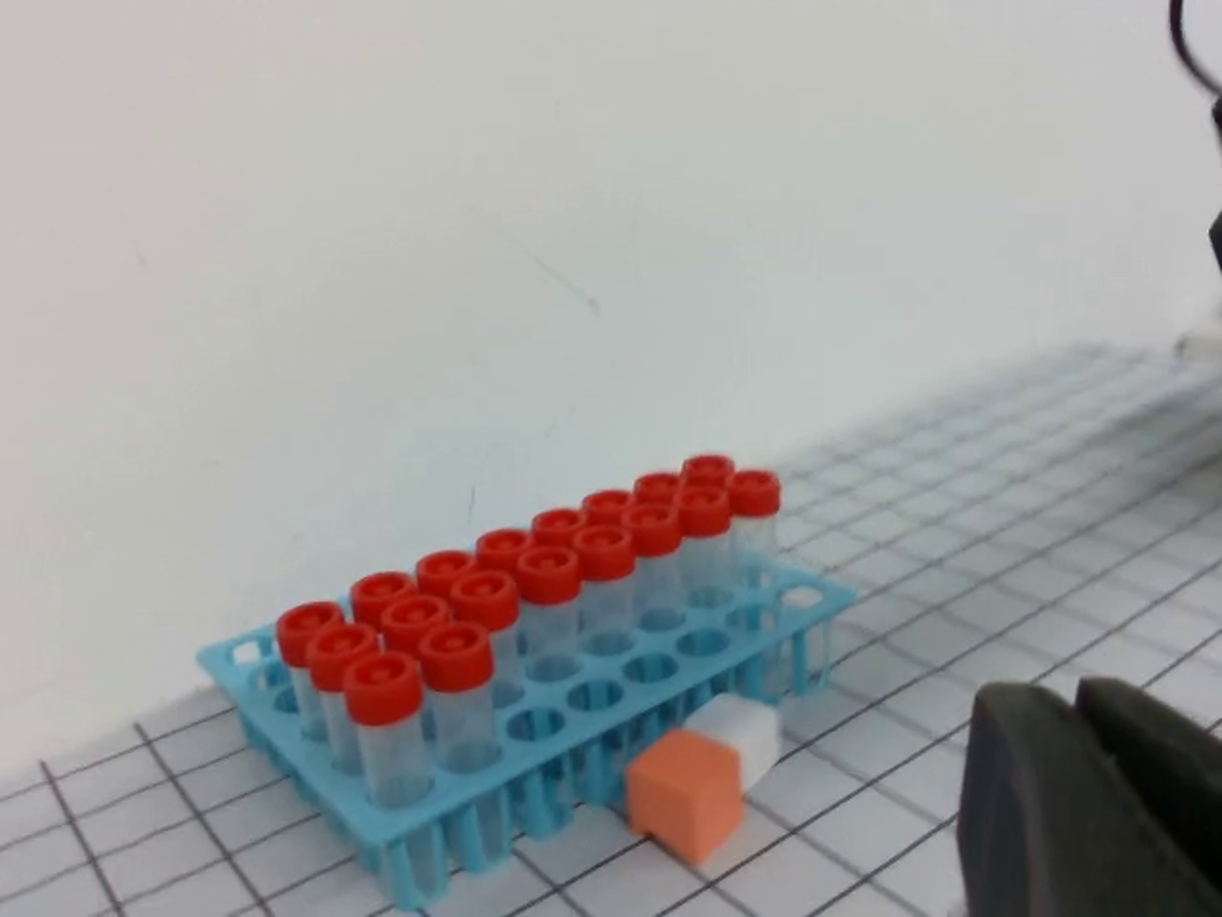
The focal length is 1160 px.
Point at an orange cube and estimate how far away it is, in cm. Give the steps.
Location: (684, 782)
Endpoints: (632, 761), (742, 822)
Size in pixels = √((742 − 632)² + (822 − 761)²) = 126 px
Physical size ≈ 5.5 cm
Distance = focal length × physical size ÷ size in pixels = 1160 × 5.5 ÷ 126 = 50.6 cm
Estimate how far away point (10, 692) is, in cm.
58.7
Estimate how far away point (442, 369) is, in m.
0.701
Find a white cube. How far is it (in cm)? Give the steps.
Location: (745, 725)
Endpoints: (712, 699), (772, 763)
Size in pixels = √((772 − 712)² + (763 − 699)²) = 88 px
Physical size ≈ 3.9 cm
Distance = focal length × physical size ÷ size in pixels = 1160 × 3.9 ÷ 88 = 51.4 cm
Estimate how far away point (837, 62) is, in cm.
84.5
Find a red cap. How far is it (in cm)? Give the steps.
Location: (384, 686)
Endpoints: (346, 695), (420, 683)
Size in pixels = √((420 − 346)² + (695 − 683)²) = 75 px
Physical size ≈ 2.7 cm
Distance = focal length × physical size ÷ size in pixels = 1160 × 2.7 ÷ 75 = 41.8 cm
